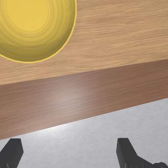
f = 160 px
Give me the depth of the bowl at pixel (20, 11). (Unit: cm)

32.9 cm.

Please tell me the depth of the spot at (75, 86) as seen from the camera. (Unit: cm)

39.9 cm.

Depth of the spot at (161, 37) from the viewer in cm?

37.7 cm.

Which is the far one, the spot at (163, 35) or the spot at (163, 117)?

The spot at (163, 117).

Estimate the distance from the camera to the spot at (53, 67). (Unit: cm)

37.7 cm.

